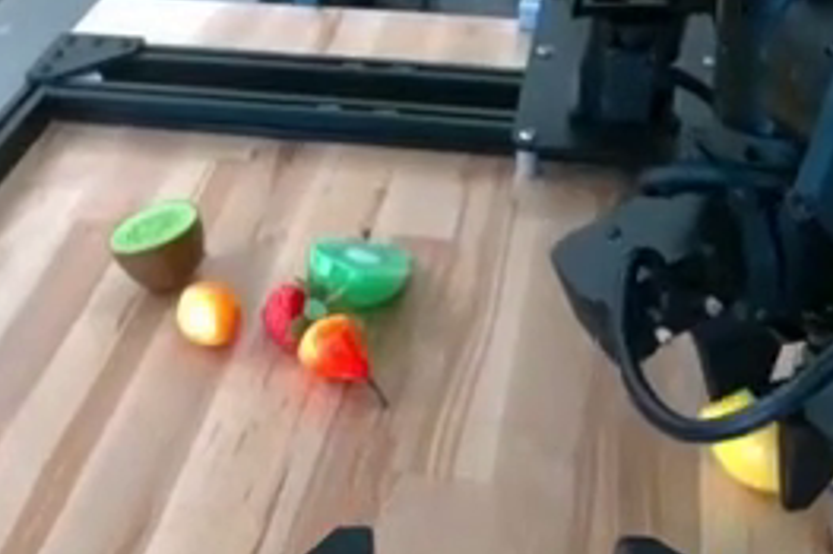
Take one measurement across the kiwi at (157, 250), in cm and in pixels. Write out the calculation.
True size ≈ 4.3 cm
Opposite edges: (124, 267), (200, 229)
Apparent size = √((200 - 124)² + (267 - 229)²) = 85 px
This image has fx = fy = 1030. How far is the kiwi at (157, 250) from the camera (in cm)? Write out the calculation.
Depth = focal length · true size / apparent size = 1030 · 4.3 / 85 = 52.1 cm
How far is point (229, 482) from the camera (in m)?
0.447
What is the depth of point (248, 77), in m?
0.678
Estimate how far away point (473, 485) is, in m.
0.443
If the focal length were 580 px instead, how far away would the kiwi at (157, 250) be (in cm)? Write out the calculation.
Depth = focal length · true size / apparent size = 580 · 4.3 / 85 = 29.3 cm
